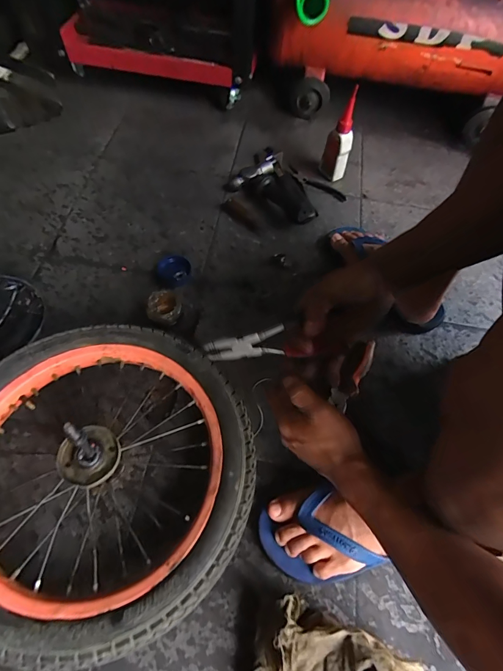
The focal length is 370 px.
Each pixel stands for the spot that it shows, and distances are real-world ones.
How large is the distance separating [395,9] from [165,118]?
1.762 ft

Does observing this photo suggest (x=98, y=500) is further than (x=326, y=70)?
No

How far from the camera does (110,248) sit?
70.6cm

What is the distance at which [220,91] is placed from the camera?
2.876 feet

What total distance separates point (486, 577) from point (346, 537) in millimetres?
188

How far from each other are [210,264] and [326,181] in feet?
1.15

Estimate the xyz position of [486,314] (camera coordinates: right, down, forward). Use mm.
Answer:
(438, -39, 680)

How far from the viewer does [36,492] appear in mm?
489

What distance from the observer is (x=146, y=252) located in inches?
27.81

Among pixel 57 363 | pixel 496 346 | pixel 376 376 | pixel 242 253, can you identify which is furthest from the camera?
pixel 242 253

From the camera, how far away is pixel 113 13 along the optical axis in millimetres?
906

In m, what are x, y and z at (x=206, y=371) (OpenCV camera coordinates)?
(-0.063, 0.051, 0.518)

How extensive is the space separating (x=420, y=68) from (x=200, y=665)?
1126 mm

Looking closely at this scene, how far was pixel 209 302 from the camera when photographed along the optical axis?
65.9 cm

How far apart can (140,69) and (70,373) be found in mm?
783

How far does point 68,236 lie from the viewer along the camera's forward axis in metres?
0.71

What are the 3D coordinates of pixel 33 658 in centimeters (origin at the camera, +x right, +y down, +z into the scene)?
(-21.3, 31.4, 35.6)

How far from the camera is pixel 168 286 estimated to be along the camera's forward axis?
66.0 centimetres

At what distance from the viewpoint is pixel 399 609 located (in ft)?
1.50

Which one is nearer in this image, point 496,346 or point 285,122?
point 496,346

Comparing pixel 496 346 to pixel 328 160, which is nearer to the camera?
pixel 496 346

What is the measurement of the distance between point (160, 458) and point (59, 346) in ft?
0.70

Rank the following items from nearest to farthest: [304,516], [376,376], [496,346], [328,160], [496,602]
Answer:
[496,346] → [496,602] → [304,516] → [376,376] → [328,160]
